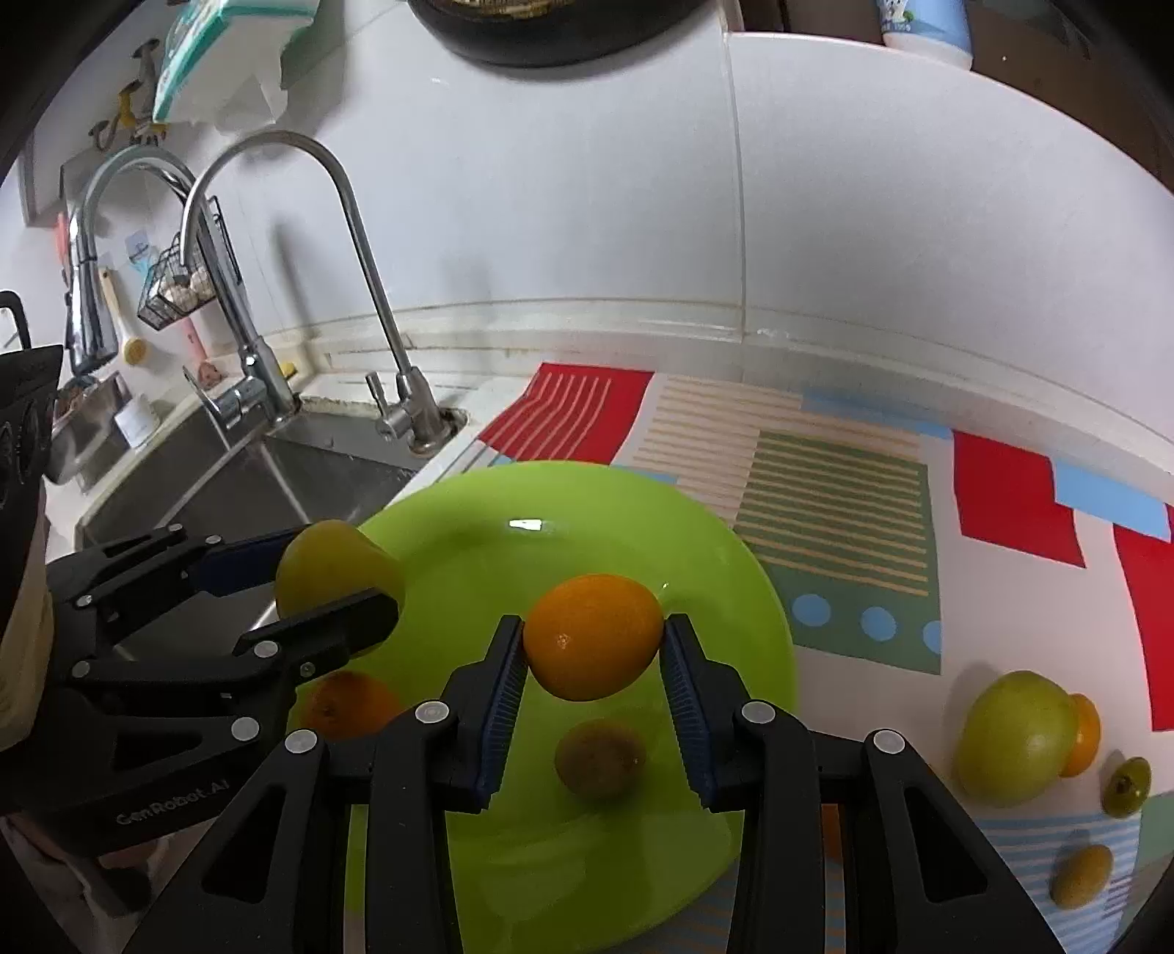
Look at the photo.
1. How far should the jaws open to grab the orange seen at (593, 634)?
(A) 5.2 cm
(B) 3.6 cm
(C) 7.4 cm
B
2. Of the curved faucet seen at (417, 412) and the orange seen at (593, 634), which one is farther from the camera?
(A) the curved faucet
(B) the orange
A
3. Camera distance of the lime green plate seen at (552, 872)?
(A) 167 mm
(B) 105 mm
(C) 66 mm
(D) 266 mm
B
